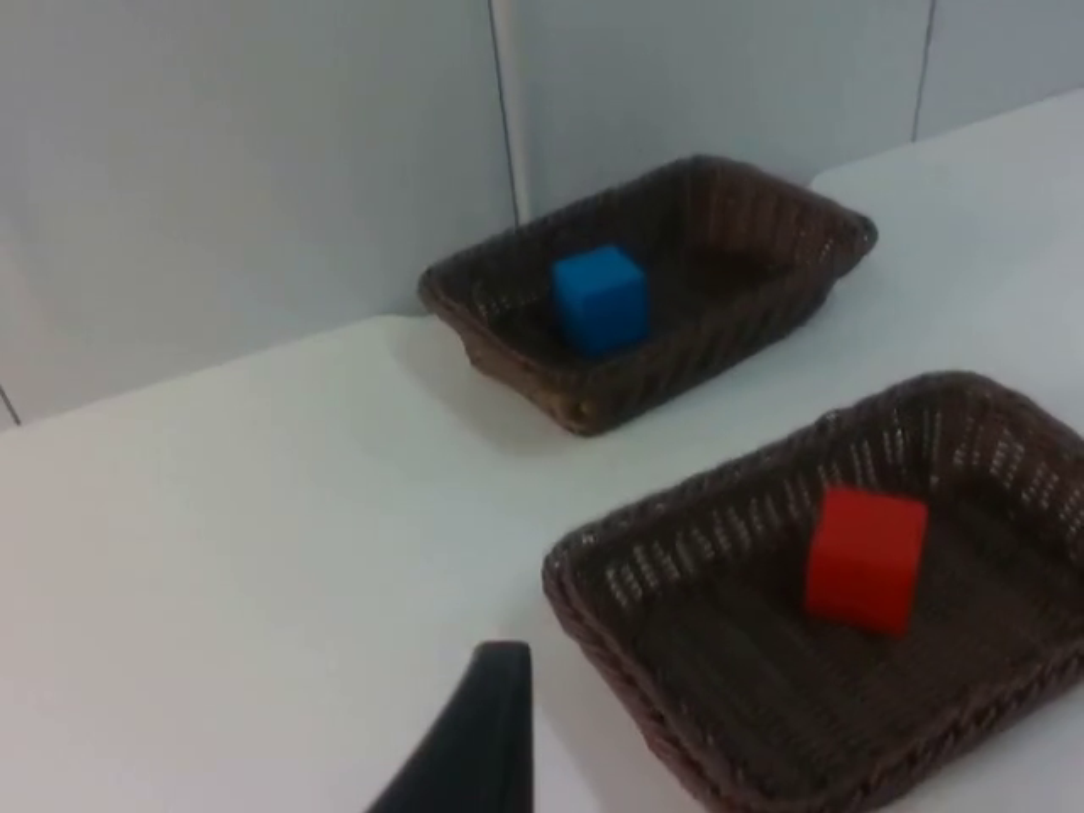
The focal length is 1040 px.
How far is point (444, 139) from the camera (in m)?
0.769
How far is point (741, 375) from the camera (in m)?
0.728
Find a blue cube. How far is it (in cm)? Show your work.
Pixel: (600, 288)
Endpoints: (557, 314), (645, 289)
Size in the image = √((645 - 557)² + (314 - 289)²) = 91 px
True size ≈ 6.5 cm
Depth = focal length · true size / size in the image = 1040 · 6.5 / 91 = 74.3 cm
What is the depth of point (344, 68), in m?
0.708
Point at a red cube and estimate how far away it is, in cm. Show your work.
Pixel: (868, 542)
Endpoints: (852, 624), (876, 495)
Size in the image = √((876 - 852)² + (624 - 495)²) = 131 px
True size ≈ 6.6 cm
Depth = focal length · true size / size in the image = 1040 · 6.6 / 131 = 52.4 cm
